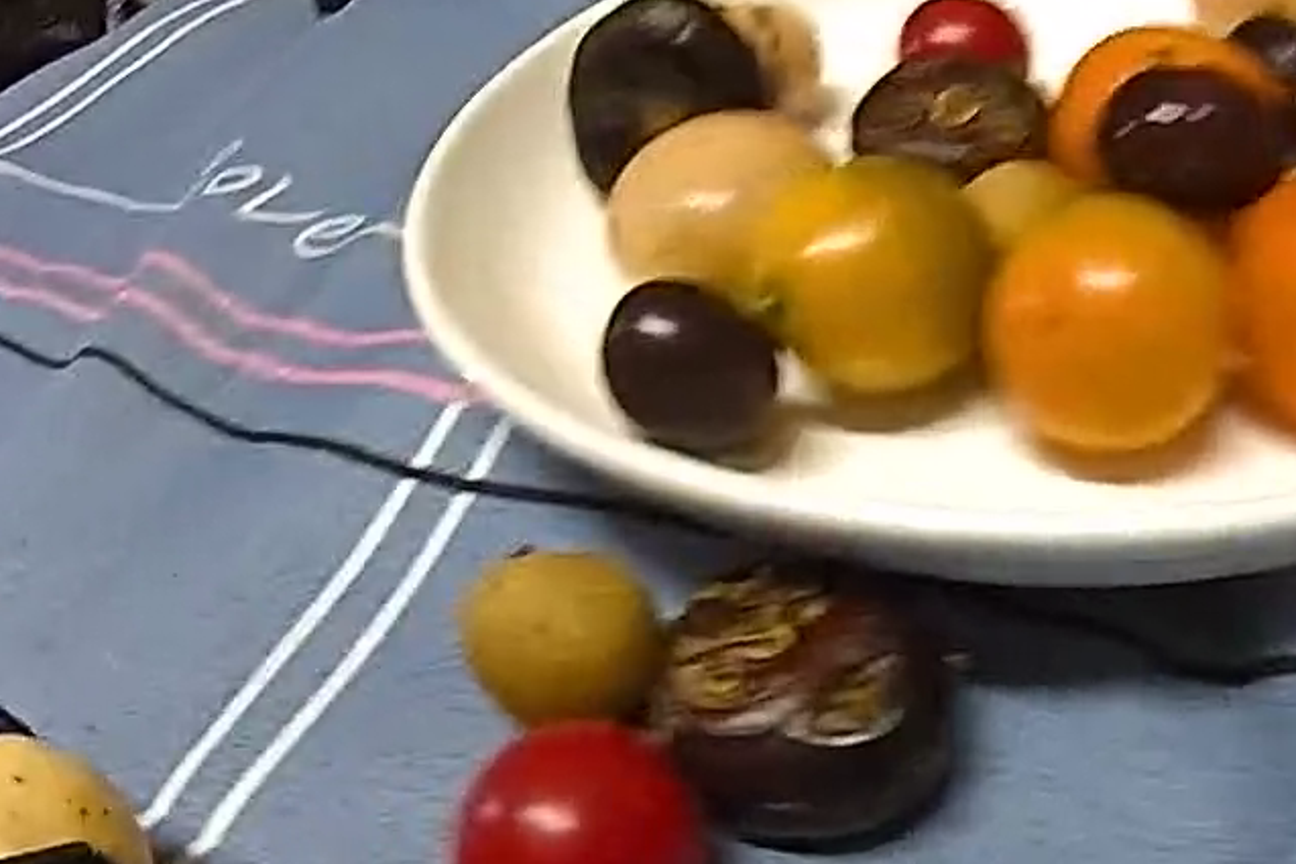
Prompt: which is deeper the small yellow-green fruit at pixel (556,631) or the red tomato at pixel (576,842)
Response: The small yellow-green fruit

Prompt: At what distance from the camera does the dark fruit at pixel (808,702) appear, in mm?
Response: 154 millimetres

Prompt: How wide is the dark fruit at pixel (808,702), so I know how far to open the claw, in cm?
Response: 3.8 centimetres

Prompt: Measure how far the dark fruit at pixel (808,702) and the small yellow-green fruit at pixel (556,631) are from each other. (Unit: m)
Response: 0.039 metres

